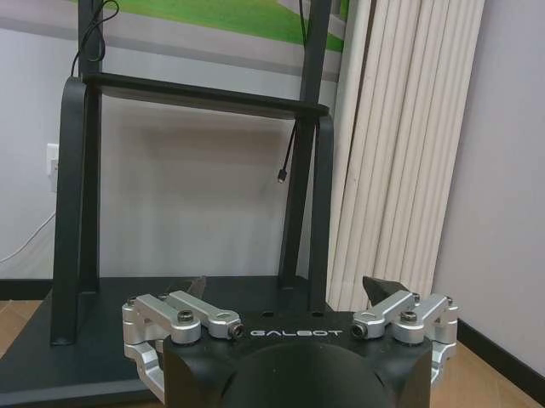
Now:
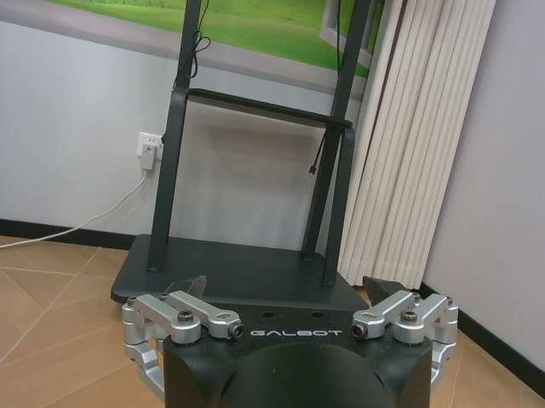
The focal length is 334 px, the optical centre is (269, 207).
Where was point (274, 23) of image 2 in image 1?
out of view
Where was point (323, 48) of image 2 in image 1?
[282, 16]
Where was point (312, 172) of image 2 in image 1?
[282, 177]
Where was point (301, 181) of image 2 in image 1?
[269, 190]
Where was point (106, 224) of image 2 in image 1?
[13, 270]
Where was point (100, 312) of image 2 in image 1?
out of view
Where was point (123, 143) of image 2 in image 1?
[23, 159]
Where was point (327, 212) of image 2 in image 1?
[306, 227]
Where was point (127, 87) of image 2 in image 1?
[18, 83]
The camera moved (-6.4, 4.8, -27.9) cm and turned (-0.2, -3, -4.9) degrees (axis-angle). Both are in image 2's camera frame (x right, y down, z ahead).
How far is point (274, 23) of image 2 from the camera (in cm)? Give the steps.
Match in image 1: out of view, so can't triangulate
Depth by eye ~ 114.2 cm
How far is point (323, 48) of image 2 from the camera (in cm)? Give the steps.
Match in image 1: (282, 16)
Lens distortion: small
With the camera's turn undone = (282, 16) rotated by (0.2, 3, 4.9) degrees = (316, 16)
Disparity in y = 16 - 48 = -32 px
Pixels from centre = 16 - 207 = -191 px
Depth = (focal length * move down - pixels from centre * move ahead) / disparity = (334 * 4.8 - (-191) * (-27.9)) / (-32) = (1603.2 - 5328.9) / (-32) = -3725.7 / (-32) = 116.4 cm
